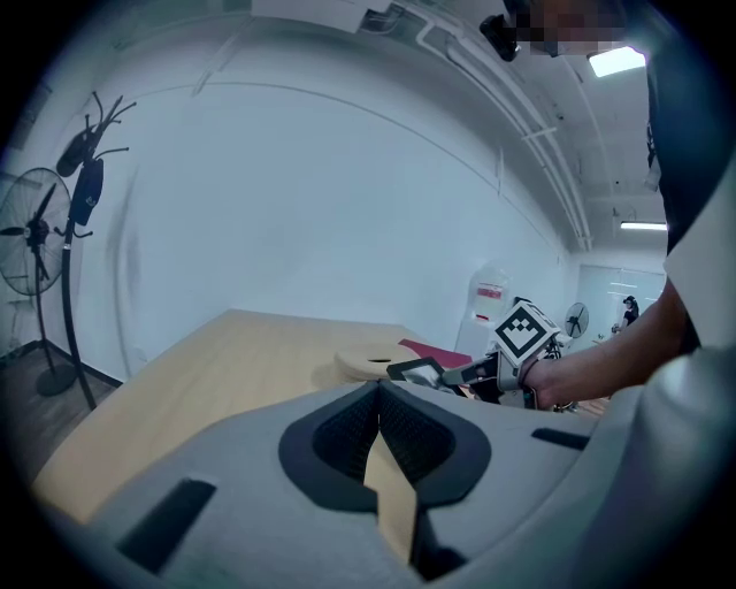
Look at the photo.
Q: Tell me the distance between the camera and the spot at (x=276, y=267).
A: 81.3 centimeters from the camera.
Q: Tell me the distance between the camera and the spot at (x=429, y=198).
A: 106.9 centimeters from the camera.
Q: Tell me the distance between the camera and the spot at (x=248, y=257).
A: 75.3 centimeters from the camera.
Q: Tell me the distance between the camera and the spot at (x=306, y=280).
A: 87.9 centimeters from the camera.
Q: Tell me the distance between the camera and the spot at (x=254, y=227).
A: 74.0 centimeters from the camera.
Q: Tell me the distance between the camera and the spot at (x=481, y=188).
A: 124.4 centimeters from the camera.
